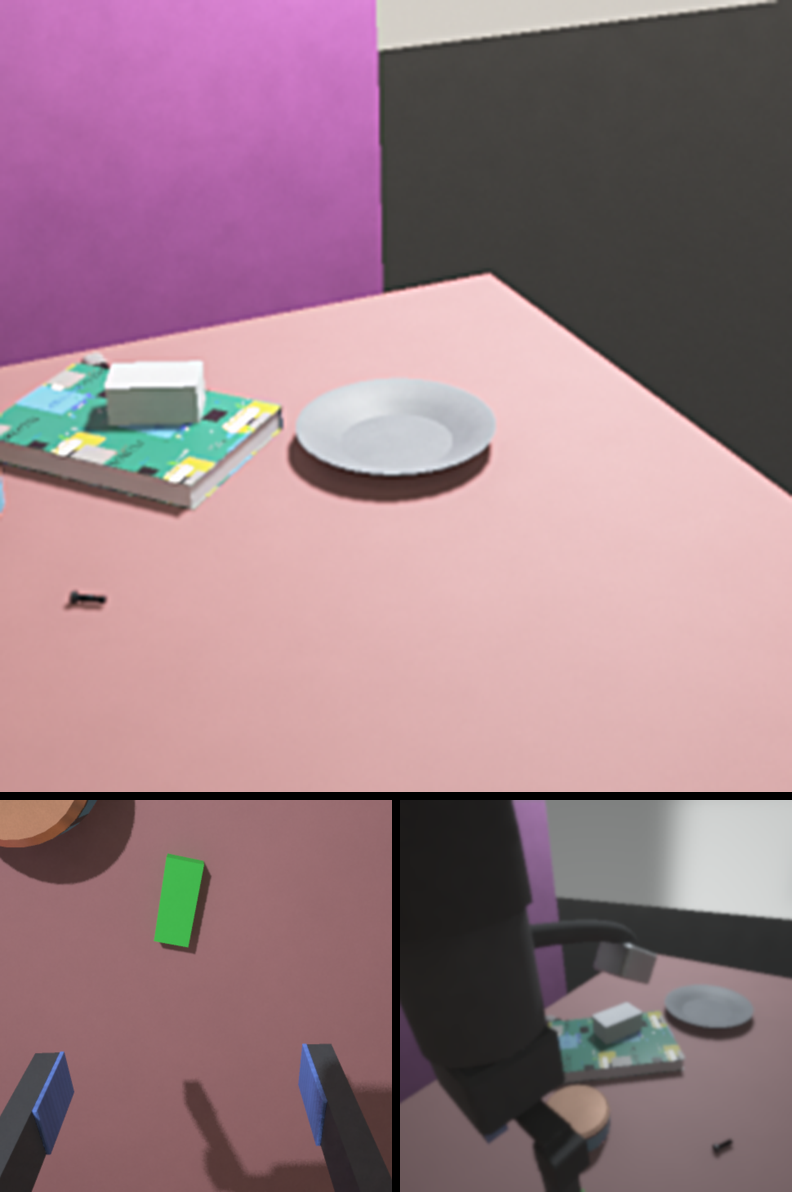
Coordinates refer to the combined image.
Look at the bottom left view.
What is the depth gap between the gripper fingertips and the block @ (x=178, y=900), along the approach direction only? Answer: Around 0.108 metres.
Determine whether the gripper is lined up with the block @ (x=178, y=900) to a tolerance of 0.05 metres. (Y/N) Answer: Y.
